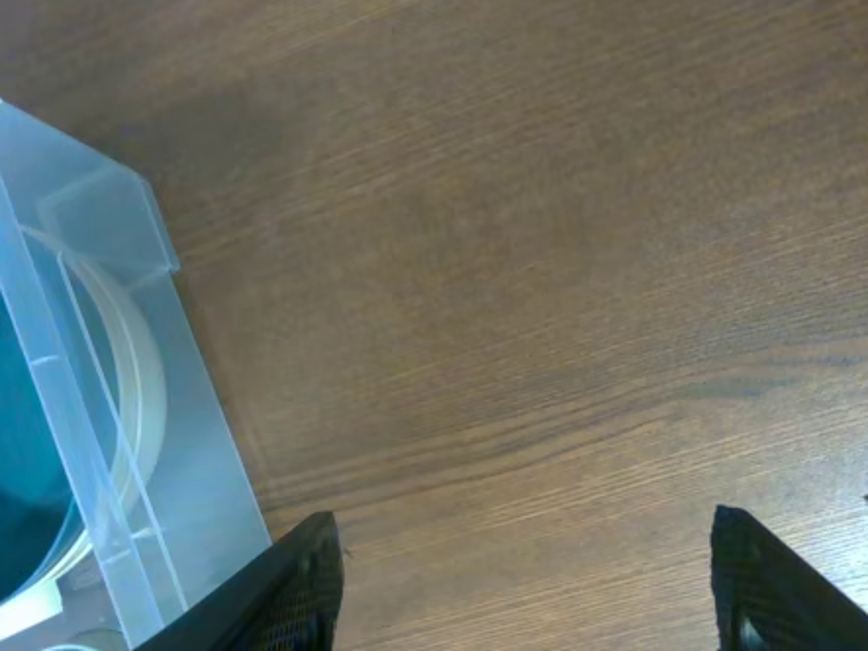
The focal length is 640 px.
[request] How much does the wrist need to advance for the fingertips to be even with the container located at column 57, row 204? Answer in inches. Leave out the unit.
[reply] 8.6
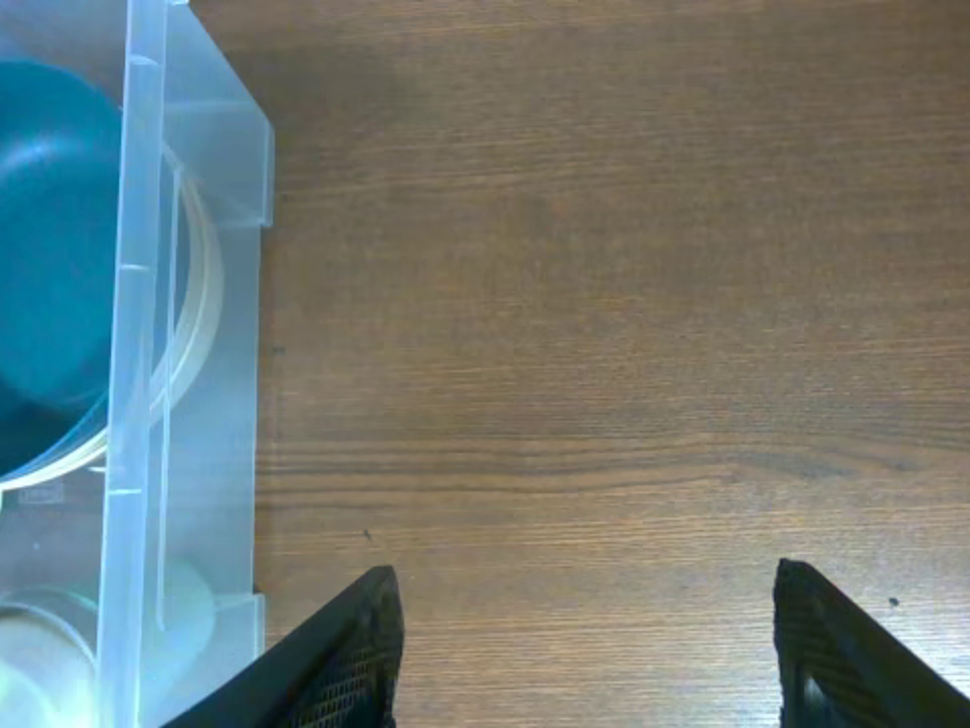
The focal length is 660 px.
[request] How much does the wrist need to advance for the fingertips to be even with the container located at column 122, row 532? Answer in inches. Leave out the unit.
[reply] 4.2
